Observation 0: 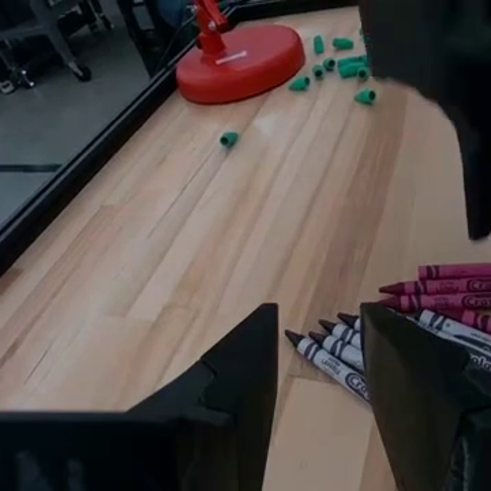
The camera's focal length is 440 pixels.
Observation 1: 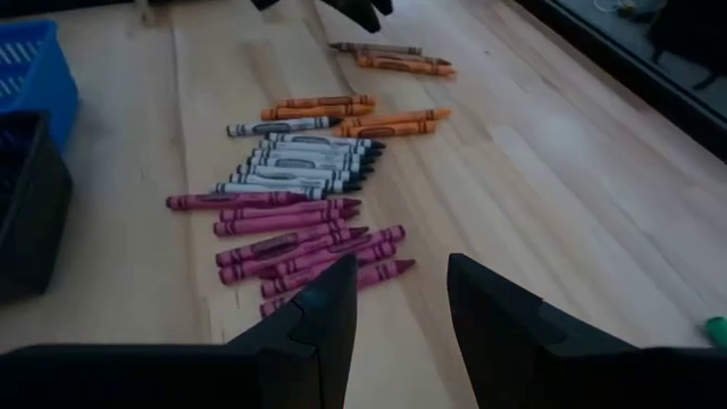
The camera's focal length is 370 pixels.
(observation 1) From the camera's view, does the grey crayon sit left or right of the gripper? Left.
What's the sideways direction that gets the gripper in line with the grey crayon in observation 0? Right.
